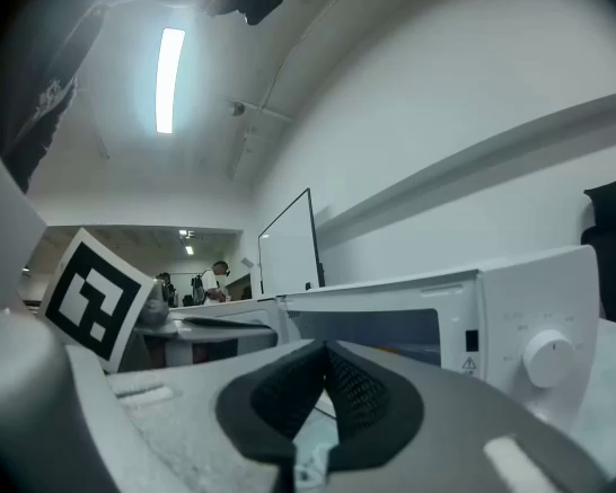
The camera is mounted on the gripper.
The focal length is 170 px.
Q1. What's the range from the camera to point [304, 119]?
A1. The distance from the camera to point [304, 119] is 1.68 meters.

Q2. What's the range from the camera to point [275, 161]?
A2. The distance from the camera to point [275, 161] is 2.24 meters.

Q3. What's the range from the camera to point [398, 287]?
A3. The distance from the camera to point [398, 287] is 0.17 meters.

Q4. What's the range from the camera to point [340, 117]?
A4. The distance from the camera to point [340, 117] is 1.21 meters.

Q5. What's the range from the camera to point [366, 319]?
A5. The distance from the camera to point [366, 319] is 0.47 meters.

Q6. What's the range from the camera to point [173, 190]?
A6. The distance from the camera to point [173, 190] is 2.45 meters.

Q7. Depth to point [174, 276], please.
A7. The distance from the camera to point [174, 276] comes out to 5.16 meters.

